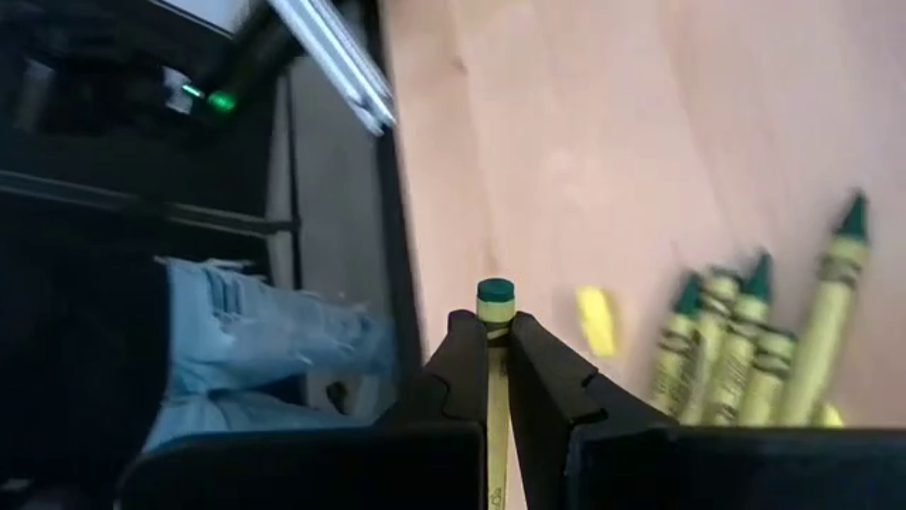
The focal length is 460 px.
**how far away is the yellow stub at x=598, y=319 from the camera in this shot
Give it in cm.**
16.3 cm or so.

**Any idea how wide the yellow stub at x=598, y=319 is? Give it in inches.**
Best guess: 0.5 in.

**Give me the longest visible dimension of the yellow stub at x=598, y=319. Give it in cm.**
I'd guess 2.4 cm.

